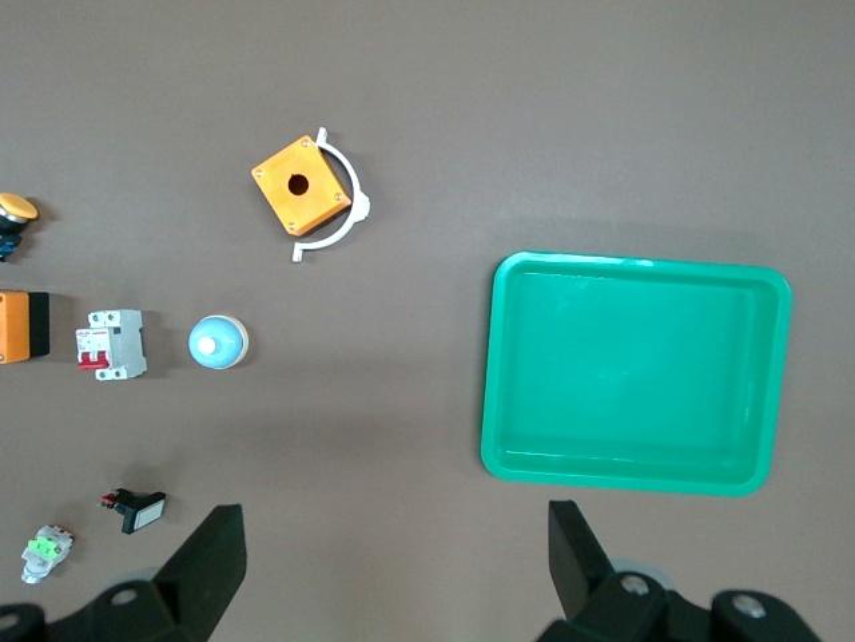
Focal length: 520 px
**To pick up the green tray, how wide is it across, in m? No need to be exact.**
approximately 0.33 m

**How far away from the viewer does the breaker at (111, 341) sit, in m? No need to be exact.**
approximately 0.55 m

